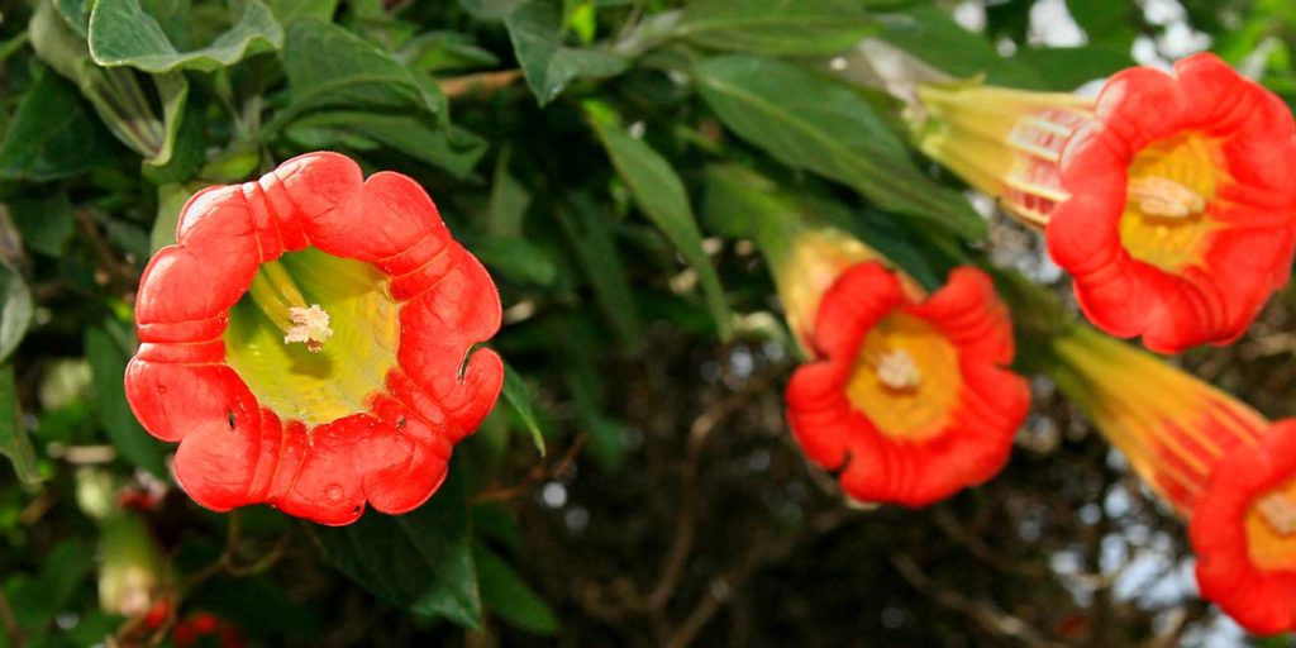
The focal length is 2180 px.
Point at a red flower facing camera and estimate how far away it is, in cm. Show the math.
Pixel: (315, 342)
Edges: (130, 408), (489, 280)
Apparent size = √((489 − 130)² + (408 − 280)²) = 381 px
True size ≈ 5.4 cm
Distance from the camera = focal length × true size ÷ apparent size = 2180 × 5.4 ÷ 381 = 30.9 cm
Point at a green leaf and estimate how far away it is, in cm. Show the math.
Pixel: (829, 137)
Edges: (703, 63), (982, 229)
Apparent size = √((982 − 703)² + (229 − 63)²) = 325 px
True size ≈ 5.9 cm
Distance from the camera = focal length × true size ÷ apparent size = 2180 × 5.9 ÷ 325 = 39.6 cm
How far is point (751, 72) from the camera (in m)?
0.394
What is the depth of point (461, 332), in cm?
31.3
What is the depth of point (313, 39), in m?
0.345
